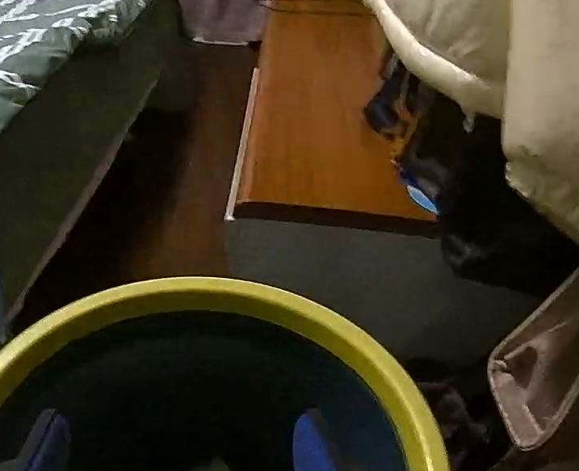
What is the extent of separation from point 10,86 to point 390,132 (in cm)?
67.8

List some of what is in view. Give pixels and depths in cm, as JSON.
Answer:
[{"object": "low wooden cabinet", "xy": [314, 110], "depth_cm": 75.8}, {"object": "bin", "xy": [185, 296], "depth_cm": 26.5}]

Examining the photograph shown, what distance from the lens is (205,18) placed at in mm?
2595

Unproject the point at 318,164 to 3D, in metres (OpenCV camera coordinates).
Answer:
(0.038, -0.089, 0.625)

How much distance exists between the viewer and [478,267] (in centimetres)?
36.0

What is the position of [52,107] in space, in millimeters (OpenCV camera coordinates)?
(-485, -284, 943)

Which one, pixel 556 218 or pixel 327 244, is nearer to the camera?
pixel 556 218

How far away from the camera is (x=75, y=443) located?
0.253 metres

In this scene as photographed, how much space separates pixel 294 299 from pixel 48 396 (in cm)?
14.5

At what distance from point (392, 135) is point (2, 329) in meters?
0.583

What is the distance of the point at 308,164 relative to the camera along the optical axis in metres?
0.624

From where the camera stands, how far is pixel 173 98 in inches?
81.16

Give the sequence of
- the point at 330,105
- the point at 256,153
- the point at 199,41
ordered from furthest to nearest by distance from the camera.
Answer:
1. the point at 199,41
2. the point at 330,105
3. the point at 256,153

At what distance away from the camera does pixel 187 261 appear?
1378mm

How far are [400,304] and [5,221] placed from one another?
674 millimetres

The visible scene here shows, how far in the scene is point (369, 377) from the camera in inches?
9.52

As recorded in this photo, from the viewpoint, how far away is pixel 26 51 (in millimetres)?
906

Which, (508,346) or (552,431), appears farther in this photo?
(508,346)
